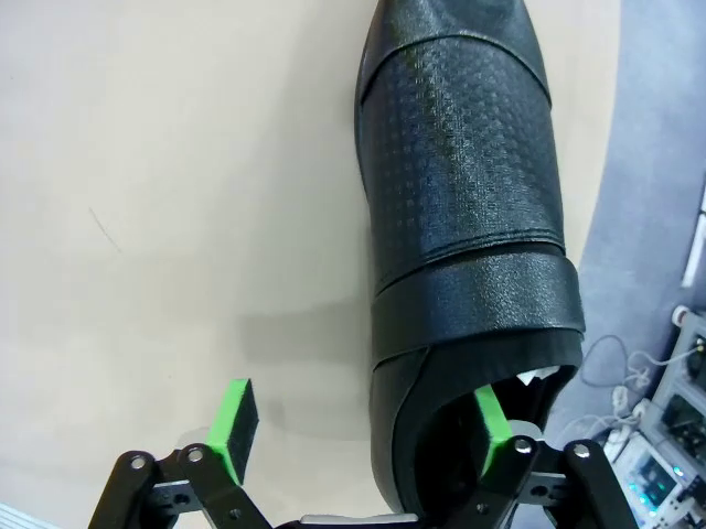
> Tell me how far into the scene the spot at x=343, y=339 sits, measured from the camera.
20.3 centimeters
> depth from camera for the spot at x=13, y=172
15.2 centimeters
> depth of the spot at x=380, y=298
13.9 centimeters
> So how far away from us is the spot at x=485, y=344 in this picture?
10.4 centimeters
> For this image, determine the depth of the spot at x=425, y=293.
11.7 centimeters
> For this image, determine the depth of the spot at x=658, y=198.
118.1 centimeters
> Please tell me the depth of the spot at x=74, y=295 as seen from the camera.
17.9 centimeters
